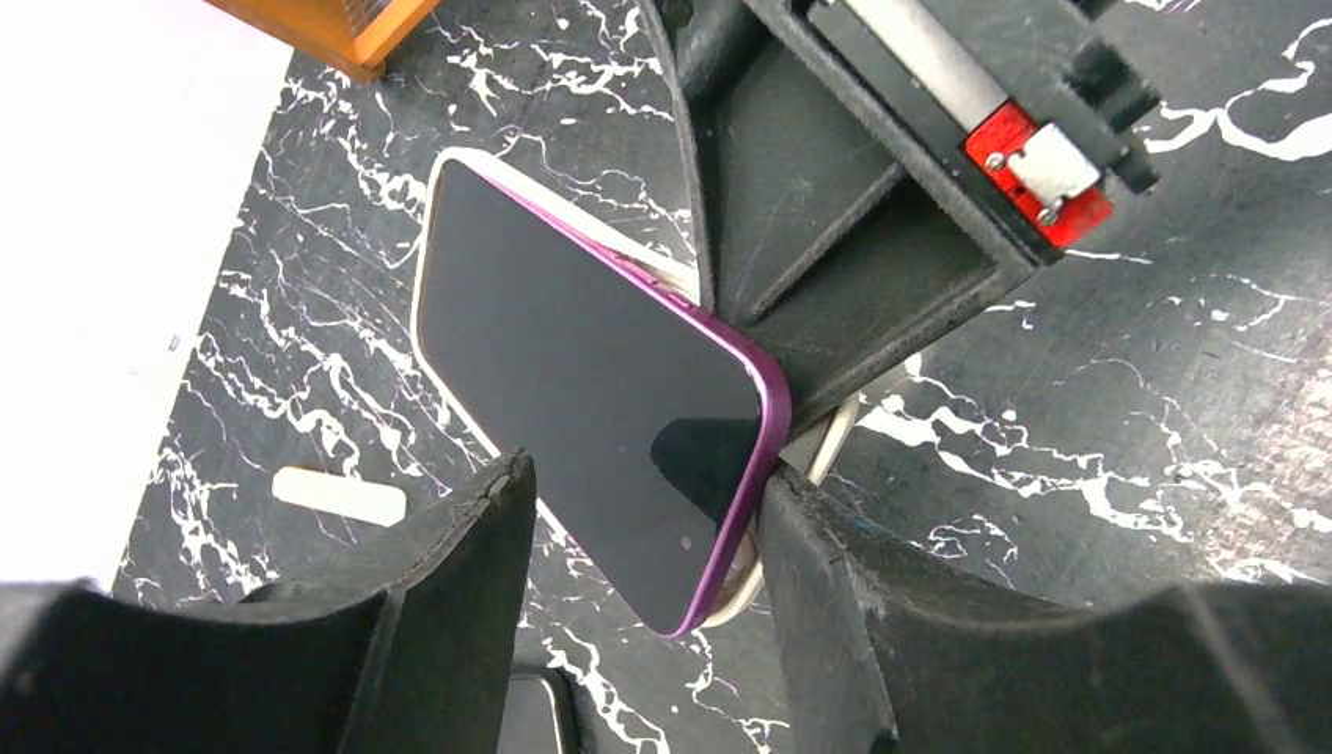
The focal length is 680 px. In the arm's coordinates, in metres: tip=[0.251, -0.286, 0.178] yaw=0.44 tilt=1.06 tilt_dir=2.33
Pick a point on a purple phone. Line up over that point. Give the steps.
Purple phone: at (581, 393)
Spot straight below the gripper: (642, 464)
Error right in the picture ~ -0.019 m
Error up in the picture ~ 0.017 m
Picture right, in the arm's axes = (cos(yaw), sin(yaw)) = (cos(0.44), sin(0.44)) = (0.905, 0.426)
Picture up, in the arm's axes = (-sin(yaw), cos(yaw)) = (-0.426, 0.905)
Move = error right * picture right + error up * picture up = -0.019 * (0.905, 0.426) + 0.017 * (-0.426, 0.905) = (-0.024, 0.007) m
Target = tip + move = (0.251, -0.286) + (-0.024, 0.007) = (0.227, -0.279) m
Length of the move = sqrt((-0.024)**2 + 0.007**2) = 0.025 m
Already lined up (within 0.02 m)? 0.025 >= 0.02, so no
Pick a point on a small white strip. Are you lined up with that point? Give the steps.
Small white strip: at (338, 497)
Spot straight below the gripper: (642, 464)
Error right in the picture ~ -0.313 m
Error up in the picture ~ -0.026 m
Picture right, in the arm's axes = (cos(yaw), sin(yaw)) = (cos(0.44), sin(0.44)) = (0.905, 0.426)
Picture up, in the arm's axes = (-sin(yaw), cos(yaw)) = (-0.426, 0.905)
Move = error right * picture right + error up * picture up = -0.313 * (0.905, 0.426) + (-0.026) * (-0.426, 0.905) = (-0.272, -0.157) m
Target = tip + move = (0.251, -0.286) + (-0.272, -0.157) = (-0.021, -0.443) m
Length of the move = sqrt((-0.272)**2 + (-0.157)**2) = 0.314 m
Lined up (within 0.02 m)? 0.314 >= 0.02, so no
